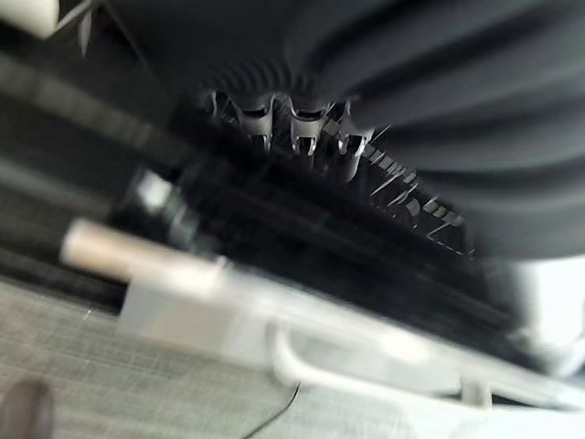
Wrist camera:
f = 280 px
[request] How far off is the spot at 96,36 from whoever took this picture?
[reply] 11.6 cm.
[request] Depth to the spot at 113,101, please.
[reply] 8.1 cm.
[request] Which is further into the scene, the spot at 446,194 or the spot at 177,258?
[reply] The spot at 177,258.
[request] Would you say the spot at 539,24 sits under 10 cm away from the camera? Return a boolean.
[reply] True
